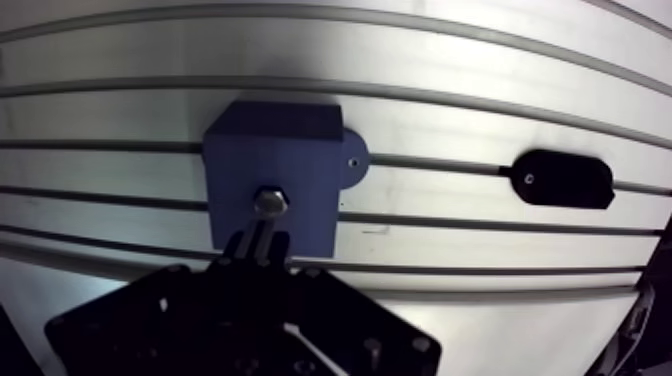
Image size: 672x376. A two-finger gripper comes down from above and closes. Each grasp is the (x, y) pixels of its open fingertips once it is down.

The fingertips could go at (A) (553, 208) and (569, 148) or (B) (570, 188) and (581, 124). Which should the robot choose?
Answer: A

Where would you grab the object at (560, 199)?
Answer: [[546, 224], [579, 131]]

